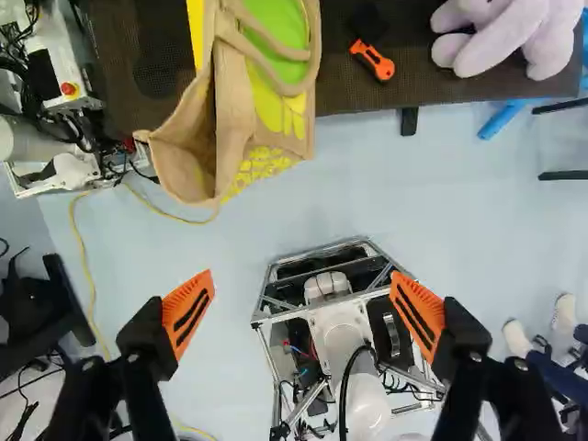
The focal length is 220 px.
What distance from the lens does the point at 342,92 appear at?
1.576 feet

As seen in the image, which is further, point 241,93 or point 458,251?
point 458,251

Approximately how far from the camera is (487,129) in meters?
1.071

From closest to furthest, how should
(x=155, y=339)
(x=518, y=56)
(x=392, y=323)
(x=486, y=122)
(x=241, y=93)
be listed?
(x=155, y=339), (x=241, y=93), (x=518, y=56), (x=392, y=323), (x=486, y=122)

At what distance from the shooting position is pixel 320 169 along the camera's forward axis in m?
1.145

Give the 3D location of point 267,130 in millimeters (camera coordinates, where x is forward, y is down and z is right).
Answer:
(356, -161, -54)

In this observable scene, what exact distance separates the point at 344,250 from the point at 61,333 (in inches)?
64.50

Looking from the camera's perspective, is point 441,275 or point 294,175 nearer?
point 294,175

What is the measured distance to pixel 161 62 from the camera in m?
0.445

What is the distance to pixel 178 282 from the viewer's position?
127.7 centimetres

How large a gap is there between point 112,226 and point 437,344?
5.096 ft

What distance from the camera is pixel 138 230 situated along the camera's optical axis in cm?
120.2

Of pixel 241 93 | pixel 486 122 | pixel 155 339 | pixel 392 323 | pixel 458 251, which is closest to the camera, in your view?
pixel 155 339

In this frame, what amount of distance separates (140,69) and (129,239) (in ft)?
3.492

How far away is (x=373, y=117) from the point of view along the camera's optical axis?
3.574 ft

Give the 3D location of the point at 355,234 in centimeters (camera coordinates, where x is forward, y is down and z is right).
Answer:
(122.6, 3.4, 30.4)

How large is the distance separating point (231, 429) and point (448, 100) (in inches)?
86.38

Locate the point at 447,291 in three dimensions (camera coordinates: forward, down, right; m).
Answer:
(1.320, 0.386, 0.898)

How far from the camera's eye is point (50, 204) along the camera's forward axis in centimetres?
115.8

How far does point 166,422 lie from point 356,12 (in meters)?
0.653

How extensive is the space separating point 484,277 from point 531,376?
1.598m

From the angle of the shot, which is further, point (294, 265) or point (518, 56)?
point (294, 265)

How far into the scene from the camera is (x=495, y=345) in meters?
1.425
